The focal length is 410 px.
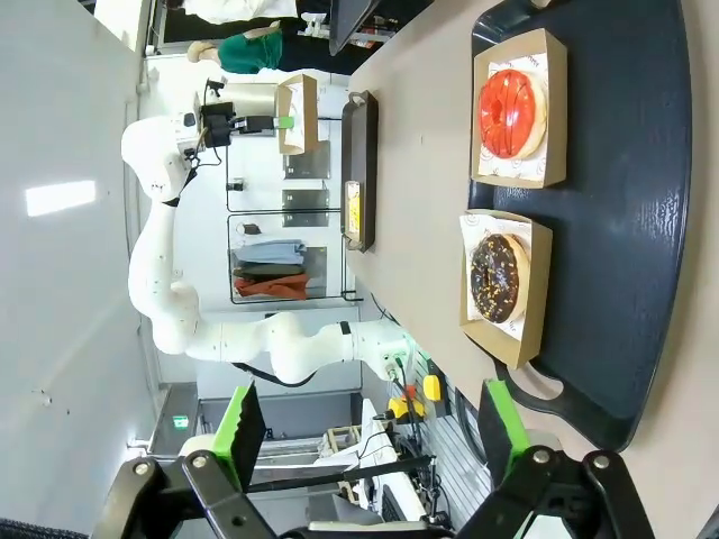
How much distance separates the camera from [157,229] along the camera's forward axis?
2.684 ft

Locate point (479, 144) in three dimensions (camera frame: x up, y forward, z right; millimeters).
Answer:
(143, 407, 121)

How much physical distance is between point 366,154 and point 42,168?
230.3 centimetres

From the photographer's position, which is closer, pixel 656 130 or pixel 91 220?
pixel 656 130

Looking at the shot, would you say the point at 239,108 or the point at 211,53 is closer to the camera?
the point at 211,53

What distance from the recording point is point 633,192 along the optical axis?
9.97 inches

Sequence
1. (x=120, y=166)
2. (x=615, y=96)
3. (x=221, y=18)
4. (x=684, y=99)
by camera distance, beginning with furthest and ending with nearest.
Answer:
(x=120, y=166) > (x=221, y=18) > (x=615, y=96) > (x=684, y=99)

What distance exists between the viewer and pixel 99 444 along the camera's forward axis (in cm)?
254.4

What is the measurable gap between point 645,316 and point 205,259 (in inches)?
172.43

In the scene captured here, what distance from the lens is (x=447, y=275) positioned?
0.58 meters

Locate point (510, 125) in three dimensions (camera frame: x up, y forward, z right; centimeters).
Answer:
(14.3, 34.6, 13.6)

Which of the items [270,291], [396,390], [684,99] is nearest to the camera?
[684,99]

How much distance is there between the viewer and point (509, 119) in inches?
13.69

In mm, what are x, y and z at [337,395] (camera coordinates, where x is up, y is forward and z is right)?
(-1489, 5027, -347)

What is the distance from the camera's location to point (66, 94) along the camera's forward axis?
82.17 inches

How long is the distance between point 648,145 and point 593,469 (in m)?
0.25

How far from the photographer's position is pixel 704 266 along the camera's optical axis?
7.83 inches

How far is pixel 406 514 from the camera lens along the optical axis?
1.02 metres

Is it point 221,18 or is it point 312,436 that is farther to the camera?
point 312,436

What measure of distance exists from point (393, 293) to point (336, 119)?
12.312 feet

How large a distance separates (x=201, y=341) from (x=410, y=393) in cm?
57.7

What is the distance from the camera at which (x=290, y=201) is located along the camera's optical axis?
168.95 inches

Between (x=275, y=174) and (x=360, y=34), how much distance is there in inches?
71.47
